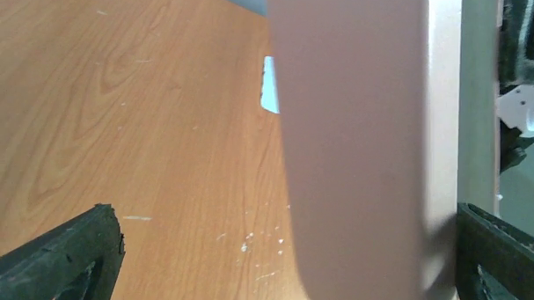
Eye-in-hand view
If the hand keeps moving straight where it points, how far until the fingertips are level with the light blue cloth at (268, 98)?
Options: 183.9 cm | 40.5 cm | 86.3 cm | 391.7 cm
40.5 cm

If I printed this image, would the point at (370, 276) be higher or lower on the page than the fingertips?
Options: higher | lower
lower

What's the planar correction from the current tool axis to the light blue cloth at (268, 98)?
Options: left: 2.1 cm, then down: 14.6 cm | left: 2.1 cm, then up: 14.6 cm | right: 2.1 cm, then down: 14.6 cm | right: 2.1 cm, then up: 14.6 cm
left: 2.1 cm, then down: 14.6 cm

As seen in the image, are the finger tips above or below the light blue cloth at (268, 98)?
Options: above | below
below

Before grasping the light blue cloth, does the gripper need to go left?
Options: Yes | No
Yes

